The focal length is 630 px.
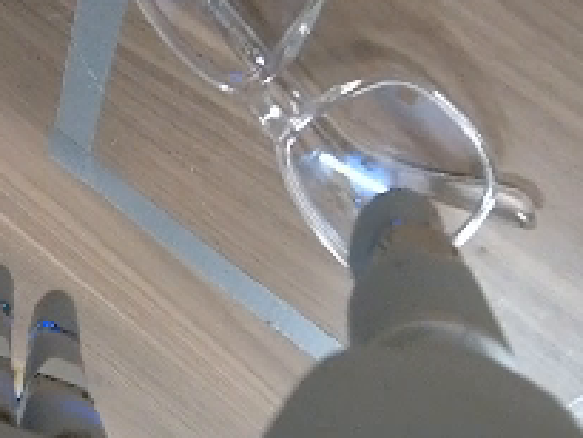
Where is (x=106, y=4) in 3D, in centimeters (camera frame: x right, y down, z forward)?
(-6.5, -7.0, 21.7)

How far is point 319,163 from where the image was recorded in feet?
0.718

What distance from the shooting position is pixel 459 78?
190mm

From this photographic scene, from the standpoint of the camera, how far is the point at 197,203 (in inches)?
10.12

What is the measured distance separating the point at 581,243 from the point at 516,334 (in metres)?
0.040

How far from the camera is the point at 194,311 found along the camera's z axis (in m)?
0.302

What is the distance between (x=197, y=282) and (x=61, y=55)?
11.1 cm

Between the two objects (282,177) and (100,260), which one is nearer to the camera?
(282,177)

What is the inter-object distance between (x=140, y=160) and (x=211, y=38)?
66mm

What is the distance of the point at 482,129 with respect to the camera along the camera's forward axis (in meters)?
0.197

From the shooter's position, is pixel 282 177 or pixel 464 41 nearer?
pixel 464 41

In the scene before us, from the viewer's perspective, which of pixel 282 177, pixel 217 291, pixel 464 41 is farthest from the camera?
pixel 217 291

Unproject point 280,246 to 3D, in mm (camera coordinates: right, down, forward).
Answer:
(-6, 10, 253)

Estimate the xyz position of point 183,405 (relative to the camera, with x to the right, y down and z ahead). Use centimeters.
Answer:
(-6.3, 10.1, 36.2)

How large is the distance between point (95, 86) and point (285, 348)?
0.134 m

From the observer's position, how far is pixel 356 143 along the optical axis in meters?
0.213

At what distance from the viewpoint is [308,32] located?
0.196 m

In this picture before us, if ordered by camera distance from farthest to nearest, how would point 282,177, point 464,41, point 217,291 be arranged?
point 217,291 > point 282,177 > point 464,41

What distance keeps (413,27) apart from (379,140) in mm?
35

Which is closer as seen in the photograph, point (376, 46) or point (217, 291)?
point (376, 46)

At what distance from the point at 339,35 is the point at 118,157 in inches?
4.26

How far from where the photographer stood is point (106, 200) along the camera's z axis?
281 mm

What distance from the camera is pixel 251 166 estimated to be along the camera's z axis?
0.768 ft
